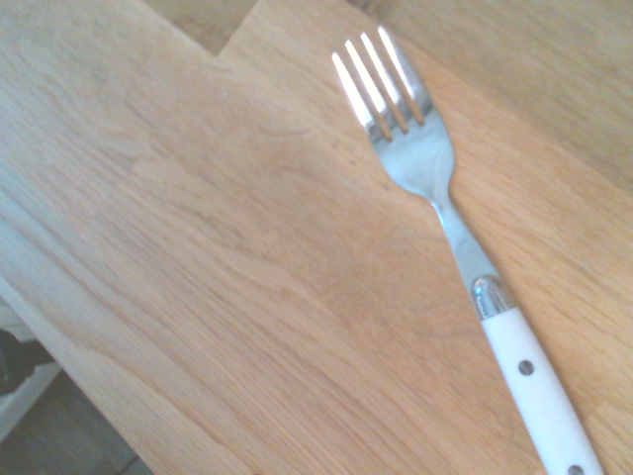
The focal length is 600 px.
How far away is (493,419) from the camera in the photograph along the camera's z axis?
208mm

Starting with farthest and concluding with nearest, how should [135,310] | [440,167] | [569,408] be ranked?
[135,310], [440,167], [569,408]

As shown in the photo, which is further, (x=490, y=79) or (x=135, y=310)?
(x=135, y=310)

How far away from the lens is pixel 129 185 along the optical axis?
10.29 inches

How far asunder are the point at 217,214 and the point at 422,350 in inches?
3.89

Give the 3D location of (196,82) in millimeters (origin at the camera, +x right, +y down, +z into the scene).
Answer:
(-52, -64, 257)

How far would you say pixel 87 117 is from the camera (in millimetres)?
271

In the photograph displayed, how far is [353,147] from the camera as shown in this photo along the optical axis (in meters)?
0.233

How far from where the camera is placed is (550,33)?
0.709ft

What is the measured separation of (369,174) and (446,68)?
49 mm

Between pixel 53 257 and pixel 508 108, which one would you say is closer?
pixel 508 108

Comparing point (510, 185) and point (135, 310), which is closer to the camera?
point (510, 185)

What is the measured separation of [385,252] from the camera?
0.225m

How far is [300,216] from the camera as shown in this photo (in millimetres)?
236

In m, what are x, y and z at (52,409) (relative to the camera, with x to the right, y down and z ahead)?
(-0.440, 0.295, 1.008)

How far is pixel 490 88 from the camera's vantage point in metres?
0.221

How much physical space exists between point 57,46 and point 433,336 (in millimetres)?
213

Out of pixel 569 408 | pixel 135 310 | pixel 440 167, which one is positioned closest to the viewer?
pixel 569 408

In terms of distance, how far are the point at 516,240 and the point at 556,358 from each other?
42 mm

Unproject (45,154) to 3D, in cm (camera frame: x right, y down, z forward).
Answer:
(-12.4, -3.5, 27.6)

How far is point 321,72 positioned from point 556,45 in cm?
8.7

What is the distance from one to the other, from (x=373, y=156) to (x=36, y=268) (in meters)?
0.160

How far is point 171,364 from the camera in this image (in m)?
0.247
